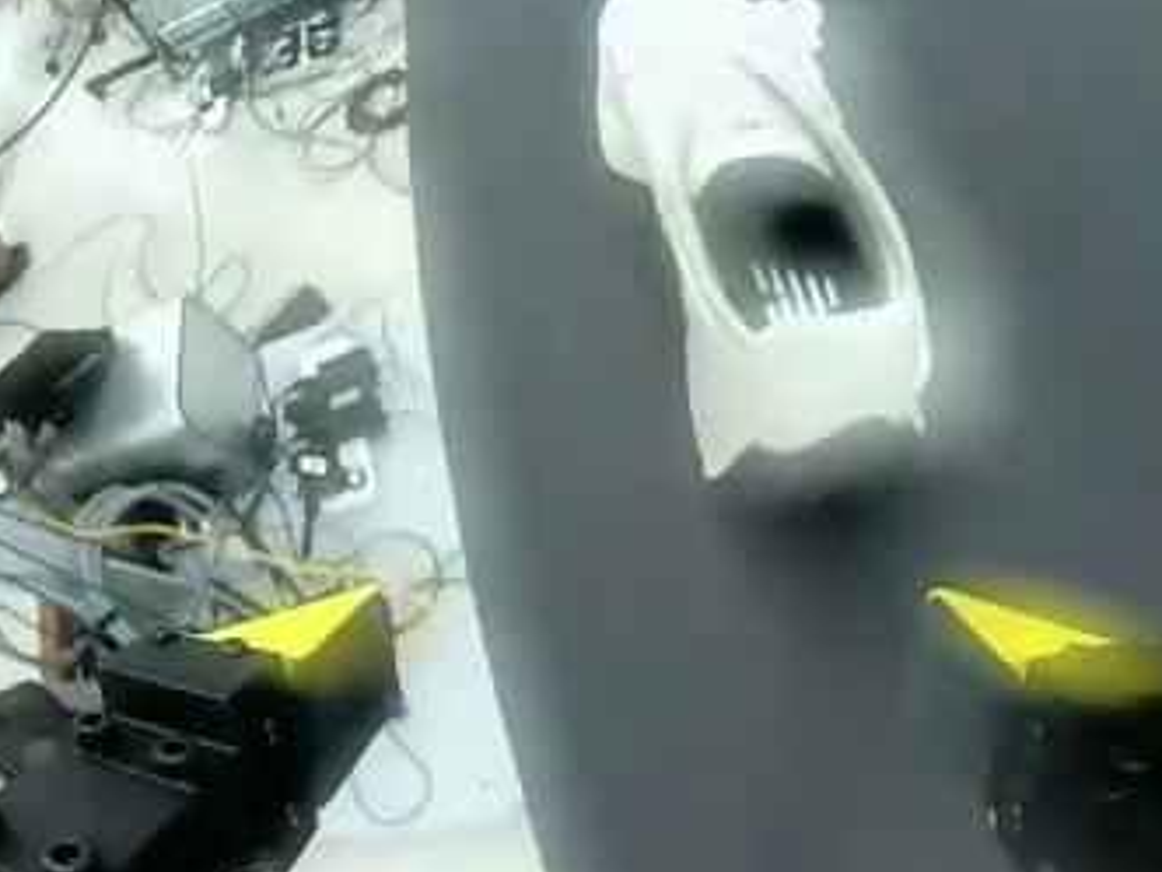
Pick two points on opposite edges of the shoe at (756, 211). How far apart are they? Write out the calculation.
True span ~ 7.6 cm
Opposite edges: (666, 241), (873, 174)
Apparent span = sqrt((873 - 666)**2 + (241 - 174)**2) = 218 px
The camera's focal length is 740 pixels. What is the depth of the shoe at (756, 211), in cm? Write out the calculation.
Depth = focal length * true span / apparent span = 740 * 7.6 / 218 = 25.8 cm
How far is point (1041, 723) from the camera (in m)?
0.069
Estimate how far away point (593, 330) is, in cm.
33.6
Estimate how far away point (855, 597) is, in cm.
27.1
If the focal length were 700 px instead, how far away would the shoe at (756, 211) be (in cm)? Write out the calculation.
Depth = focal length * true span / apparent span = 700 * 7.6 / 218 = 24.4 cm
